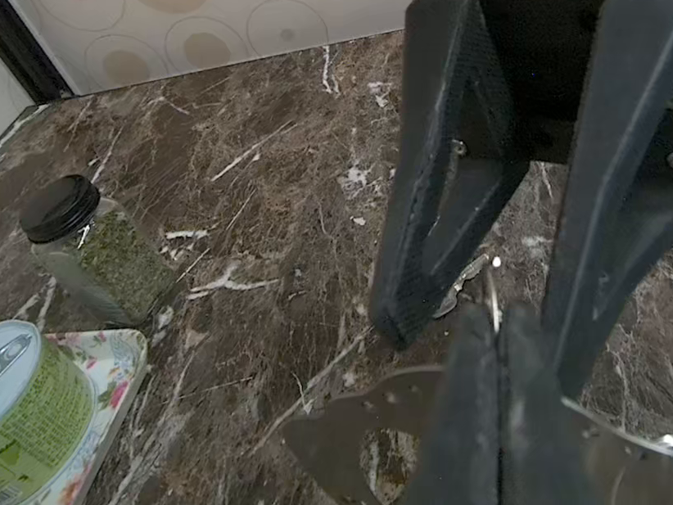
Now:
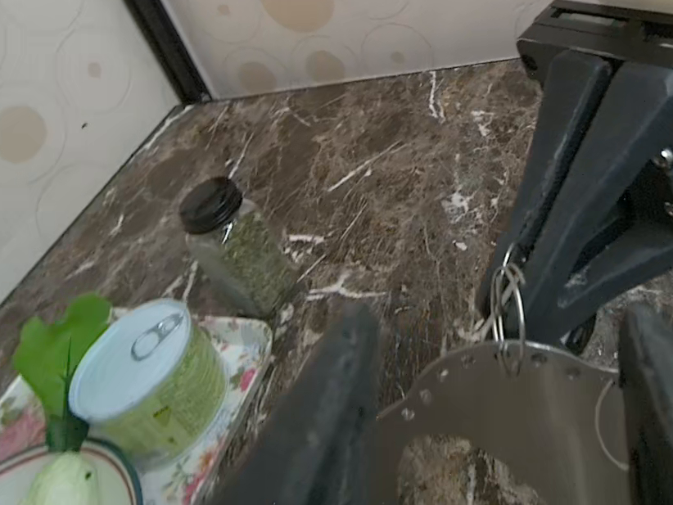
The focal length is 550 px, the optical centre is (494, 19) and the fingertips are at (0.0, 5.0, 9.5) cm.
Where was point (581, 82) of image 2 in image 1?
[449, 26]
